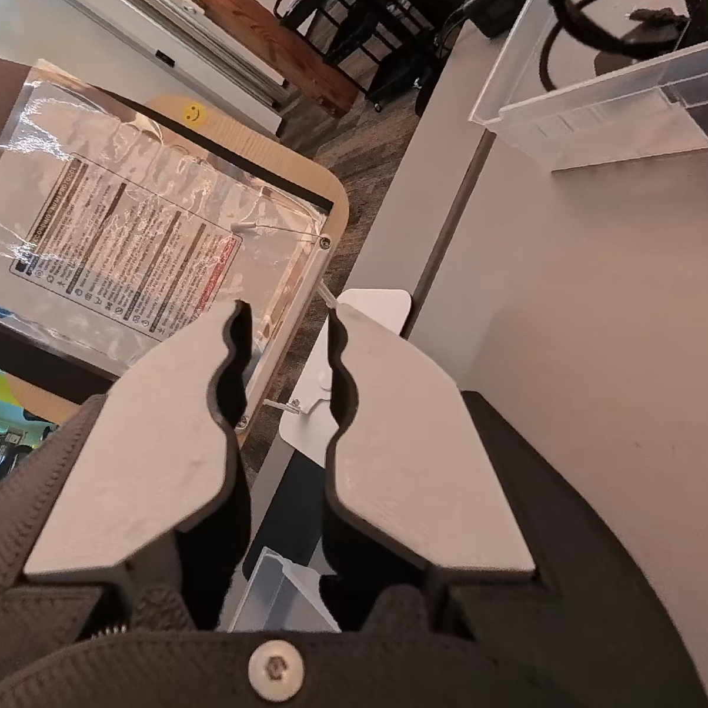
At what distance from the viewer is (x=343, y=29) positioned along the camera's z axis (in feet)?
7.77

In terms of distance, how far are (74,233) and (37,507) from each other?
0.43 meters

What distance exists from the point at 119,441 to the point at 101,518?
0.02 meters

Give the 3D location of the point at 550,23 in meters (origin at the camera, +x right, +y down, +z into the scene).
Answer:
(0.174, -0.303, 0.450)

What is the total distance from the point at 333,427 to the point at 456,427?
477 mm

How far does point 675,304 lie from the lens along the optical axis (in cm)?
34.2

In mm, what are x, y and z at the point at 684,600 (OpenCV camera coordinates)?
(169, 128, 278)

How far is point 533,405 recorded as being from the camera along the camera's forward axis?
388mm

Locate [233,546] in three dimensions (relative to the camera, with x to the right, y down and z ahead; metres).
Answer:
(-0.020, 0.030, 0.074)

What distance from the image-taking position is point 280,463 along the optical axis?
0.62 m

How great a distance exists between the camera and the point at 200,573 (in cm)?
7.0

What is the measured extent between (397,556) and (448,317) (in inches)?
17.49

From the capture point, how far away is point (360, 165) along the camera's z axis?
259.0 centimetres

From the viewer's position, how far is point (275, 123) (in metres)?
4.11

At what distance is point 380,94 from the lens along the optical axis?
2510 mm

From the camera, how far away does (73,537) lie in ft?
0.21
